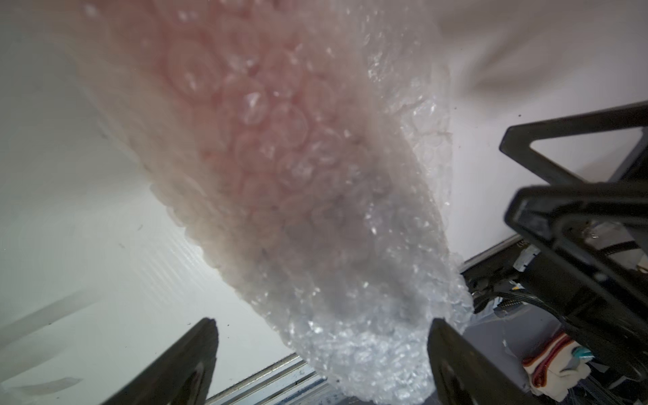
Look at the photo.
depth of the spot at column 528, row 62	19.0 cm
estimated depth of the spot at column 169, row 275	16.9 cm
the spot at column 57, row 185 z distance from camera	12.7 cm
